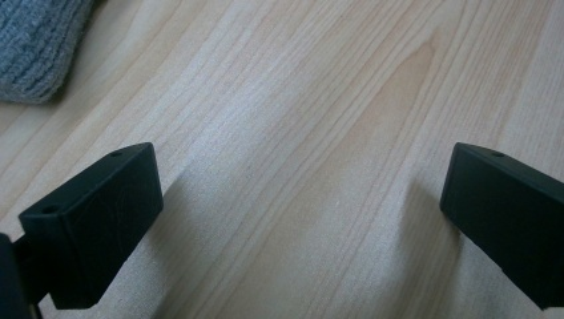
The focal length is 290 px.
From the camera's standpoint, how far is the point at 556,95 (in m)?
0.115

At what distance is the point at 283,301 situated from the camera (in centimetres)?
8.5

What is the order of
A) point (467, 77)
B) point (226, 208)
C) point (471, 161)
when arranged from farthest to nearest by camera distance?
point (467, 77) → point (226, 208) → point (471, 161)

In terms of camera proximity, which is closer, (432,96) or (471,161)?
(471,161)

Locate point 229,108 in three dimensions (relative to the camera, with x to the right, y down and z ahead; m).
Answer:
(-0.019, -0.019, 0.110)

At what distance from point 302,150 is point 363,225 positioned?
3.3 cm

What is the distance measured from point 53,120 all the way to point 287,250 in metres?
0.098

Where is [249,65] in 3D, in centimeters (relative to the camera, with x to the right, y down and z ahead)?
(-1.3, -3.8, 11.8)

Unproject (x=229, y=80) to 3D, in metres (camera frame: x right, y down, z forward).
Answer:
(-0.020, -0.031, 0.115)

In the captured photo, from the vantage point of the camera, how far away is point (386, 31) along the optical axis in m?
0.128

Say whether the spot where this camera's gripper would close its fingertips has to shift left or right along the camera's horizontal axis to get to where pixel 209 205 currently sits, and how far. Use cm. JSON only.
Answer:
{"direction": "left", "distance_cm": 3.4}

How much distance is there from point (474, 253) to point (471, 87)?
66mm

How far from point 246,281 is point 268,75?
77 mm

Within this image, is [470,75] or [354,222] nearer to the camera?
[354,222]

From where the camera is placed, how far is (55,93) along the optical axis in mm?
111

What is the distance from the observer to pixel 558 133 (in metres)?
0.108

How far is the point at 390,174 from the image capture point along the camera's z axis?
0.329 feet

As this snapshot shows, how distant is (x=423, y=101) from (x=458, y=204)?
4.8cm

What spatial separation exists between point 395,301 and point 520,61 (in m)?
0.114

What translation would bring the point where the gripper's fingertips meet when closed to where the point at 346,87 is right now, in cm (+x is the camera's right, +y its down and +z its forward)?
(1.6, -3.5, 0.2)

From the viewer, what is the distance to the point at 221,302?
0.085 metres

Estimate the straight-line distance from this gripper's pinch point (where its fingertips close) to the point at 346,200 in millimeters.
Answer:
21

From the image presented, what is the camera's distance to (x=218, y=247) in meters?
0.090

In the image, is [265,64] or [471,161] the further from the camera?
[265,64]

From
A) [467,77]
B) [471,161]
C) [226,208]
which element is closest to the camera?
[471,161]

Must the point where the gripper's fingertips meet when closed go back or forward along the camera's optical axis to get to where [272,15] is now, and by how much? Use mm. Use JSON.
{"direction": "forward", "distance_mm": 18}

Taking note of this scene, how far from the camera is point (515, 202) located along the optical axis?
6.4 centimetres
